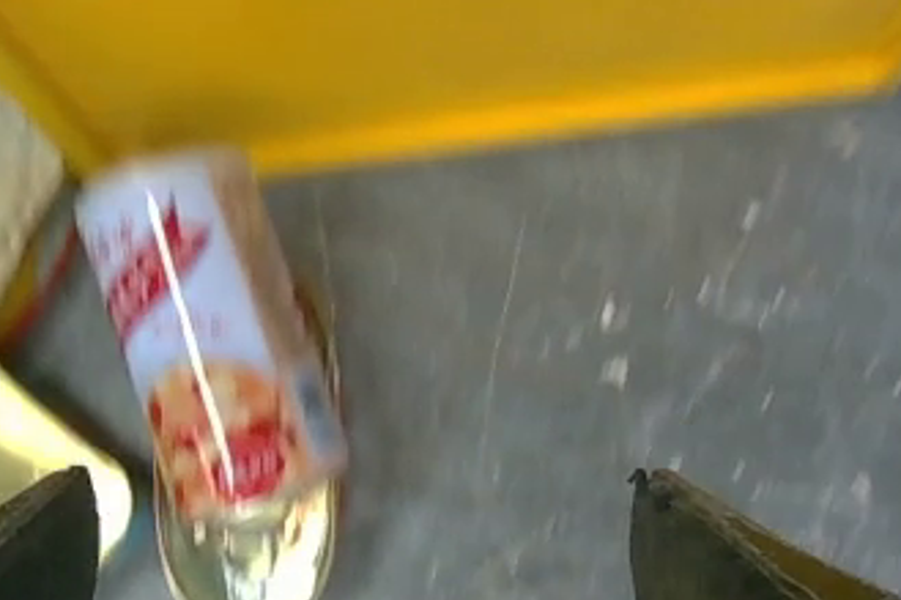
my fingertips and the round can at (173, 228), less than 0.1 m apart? No
